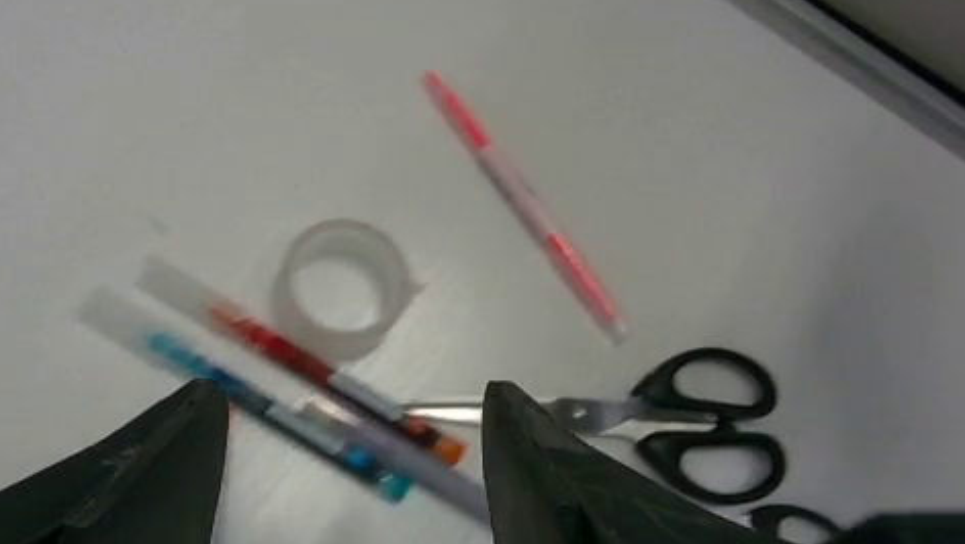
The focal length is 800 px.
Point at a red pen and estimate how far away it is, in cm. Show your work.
Pixel: (510, 185)
Edge pixels: (428, 72), (624, 337)
Size in pixels = sqrt((624 - 428)^2 + (337 - 72)^2) = 330 px
Actual size ≈ 14.4 cm
Distance from the camera = focal length * actual size / size in pixels = 800 * 14.4 / 330 = 34.9 cm
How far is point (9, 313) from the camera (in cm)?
29.7
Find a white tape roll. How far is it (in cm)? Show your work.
Pixel: (356, 242)
Edge pixels: (312, 348), (372, 227)
Size in pixels = sqrt((372 - 312)^2 + (348 - 227)^2) = 135 px
Actual size ≈ 5.3 cm
Distance from the camera = focal length * actual size / size in pixels = 800 * 5.3 / 135 = 31.4 cm
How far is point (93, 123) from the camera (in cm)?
32.6
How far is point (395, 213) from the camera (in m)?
0.336
